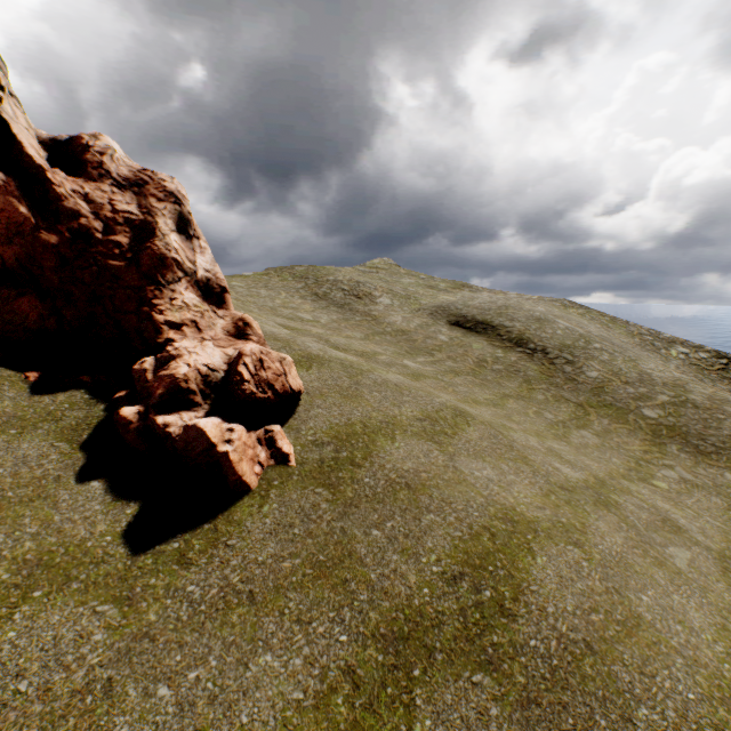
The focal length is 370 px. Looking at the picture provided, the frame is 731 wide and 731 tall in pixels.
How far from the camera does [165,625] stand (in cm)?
415

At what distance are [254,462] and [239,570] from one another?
1.73 m

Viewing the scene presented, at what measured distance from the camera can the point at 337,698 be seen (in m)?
3.92

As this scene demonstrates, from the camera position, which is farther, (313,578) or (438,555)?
(438,555)

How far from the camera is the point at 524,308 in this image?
29.3m

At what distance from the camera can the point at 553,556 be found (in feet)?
19.4

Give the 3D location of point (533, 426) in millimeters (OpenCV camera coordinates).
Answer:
(7307, 2650, 15852)

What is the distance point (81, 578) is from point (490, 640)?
5.02 meters

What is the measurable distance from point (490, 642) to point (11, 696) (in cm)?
496

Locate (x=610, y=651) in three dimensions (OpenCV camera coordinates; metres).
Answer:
(3.12, 3.64, 4.65)

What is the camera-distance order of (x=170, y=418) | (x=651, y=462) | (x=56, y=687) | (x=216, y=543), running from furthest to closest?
(x=651, y=462)
(x=170, y=418)
(x=216, y=543)
(x=56, y=687)

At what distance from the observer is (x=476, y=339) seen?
2575 centimetres

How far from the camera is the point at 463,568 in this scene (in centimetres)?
529

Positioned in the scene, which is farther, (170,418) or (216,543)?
(170,418)

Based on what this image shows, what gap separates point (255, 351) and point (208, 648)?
14.9 ft

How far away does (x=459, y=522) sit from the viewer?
6008mm

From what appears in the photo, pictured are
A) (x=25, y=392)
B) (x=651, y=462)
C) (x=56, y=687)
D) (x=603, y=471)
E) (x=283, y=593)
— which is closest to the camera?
(x=56, y=687)

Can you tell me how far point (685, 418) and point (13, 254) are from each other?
25.6 m

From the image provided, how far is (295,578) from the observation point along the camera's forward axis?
486cm

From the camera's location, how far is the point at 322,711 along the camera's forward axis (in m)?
3.81

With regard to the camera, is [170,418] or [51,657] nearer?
[51,657]

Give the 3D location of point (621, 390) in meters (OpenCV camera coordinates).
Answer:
(14.17, 1.36, 20.20)

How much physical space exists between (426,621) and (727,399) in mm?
24960
